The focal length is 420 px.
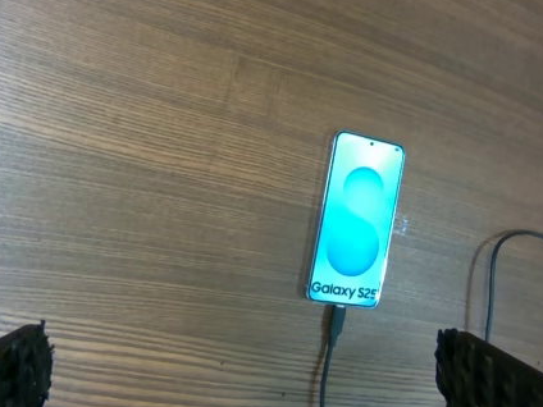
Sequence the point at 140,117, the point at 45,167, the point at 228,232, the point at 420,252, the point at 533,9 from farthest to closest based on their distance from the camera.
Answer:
1. the point at 533,9
2. the point at 420,252
3. the point at 228,232
4. the point at 140,117
5. the point at 45,167

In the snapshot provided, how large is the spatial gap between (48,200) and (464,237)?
37.1cm

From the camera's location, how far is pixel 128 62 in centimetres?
29.8

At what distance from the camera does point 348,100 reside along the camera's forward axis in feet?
1.19

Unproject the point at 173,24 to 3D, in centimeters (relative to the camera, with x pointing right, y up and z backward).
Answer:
(-7.4, 13.5, -30.9)

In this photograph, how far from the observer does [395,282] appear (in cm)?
38.7

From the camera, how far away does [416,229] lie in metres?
0.39

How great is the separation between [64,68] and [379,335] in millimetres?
341

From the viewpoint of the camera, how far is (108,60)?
29.3cm

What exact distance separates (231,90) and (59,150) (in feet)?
0.44

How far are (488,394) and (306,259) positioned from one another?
273 millimetres

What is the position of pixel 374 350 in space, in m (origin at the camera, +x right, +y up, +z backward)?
(0.094, -0.134, -0.383)

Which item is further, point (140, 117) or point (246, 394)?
point (246, 394)

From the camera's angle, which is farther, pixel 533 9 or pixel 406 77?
pixel 533 9

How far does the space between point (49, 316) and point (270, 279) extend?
0.17 meters

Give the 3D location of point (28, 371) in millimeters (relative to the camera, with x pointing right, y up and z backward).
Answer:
(-51, -35, -84)

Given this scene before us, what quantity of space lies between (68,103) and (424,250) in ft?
1.08

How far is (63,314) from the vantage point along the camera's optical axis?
29.0 centimetres

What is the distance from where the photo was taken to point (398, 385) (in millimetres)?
395

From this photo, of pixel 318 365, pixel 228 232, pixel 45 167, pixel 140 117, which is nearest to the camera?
pixel 45 167

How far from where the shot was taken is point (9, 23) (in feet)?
0.89

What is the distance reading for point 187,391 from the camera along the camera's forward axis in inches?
12.75

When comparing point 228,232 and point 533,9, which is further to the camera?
point 533,9
